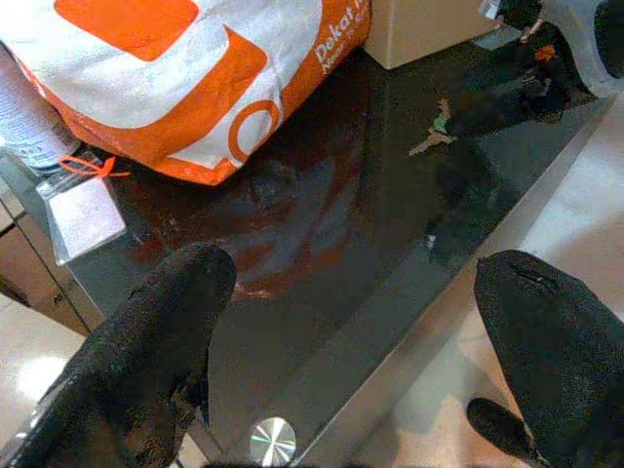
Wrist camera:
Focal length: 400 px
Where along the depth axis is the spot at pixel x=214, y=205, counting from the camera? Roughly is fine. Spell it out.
Three hundred forty-two millimetres.
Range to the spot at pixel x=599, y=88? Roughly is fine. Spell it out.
Two hundred twenty-five millimetres.
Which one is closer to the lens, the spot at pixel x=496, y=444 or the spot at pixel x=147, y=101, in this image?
The spot at pixel x=147, y=101.
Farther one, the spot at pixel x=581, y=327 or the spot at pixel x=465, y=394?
The spot at pixel x=465, y=394.
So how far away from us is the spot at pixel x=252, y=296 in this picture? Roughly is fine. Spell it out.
Two hundred ninety-five millimetres.
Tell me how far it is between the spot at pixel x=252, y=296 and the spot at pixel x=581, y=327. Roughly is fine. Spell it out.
Two hundred forty-six millimetres.
